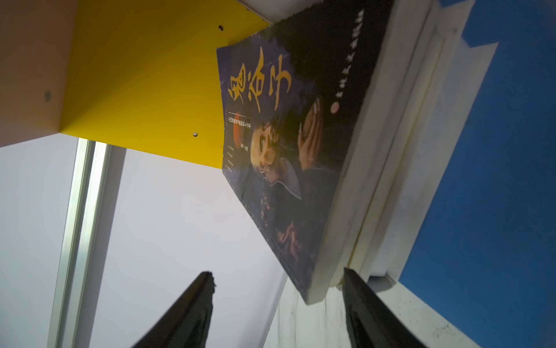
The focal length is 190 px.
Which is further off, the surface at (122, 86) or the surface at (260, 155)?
surface at (122, 86)

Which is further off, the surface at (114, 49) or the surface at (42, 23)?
surface at (114, 49)

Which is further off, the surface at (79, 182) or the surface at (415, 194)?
surface at (79, 182)

